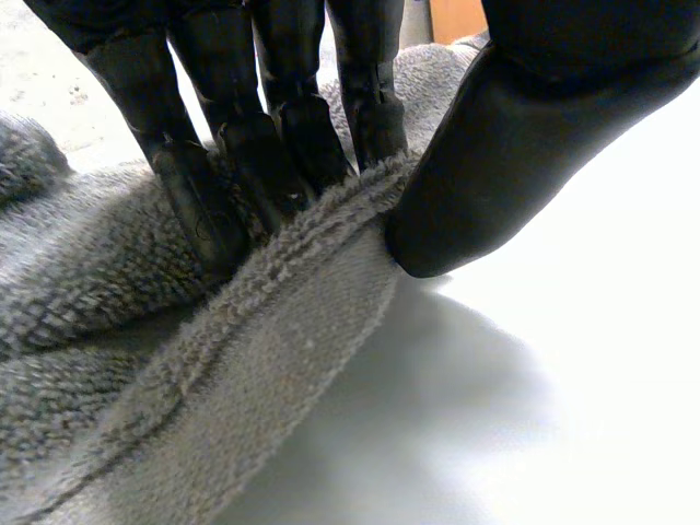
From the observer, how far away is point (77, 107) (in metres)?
0.615

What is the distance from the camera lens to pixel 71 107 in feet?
1.998

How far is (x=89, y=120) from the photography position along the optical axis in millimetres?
628

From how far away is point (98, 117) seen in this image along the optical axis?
638 mm

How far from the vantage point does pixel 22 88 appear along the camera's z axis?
0.563m

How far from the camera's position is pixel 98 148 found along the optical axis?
619 millimetres
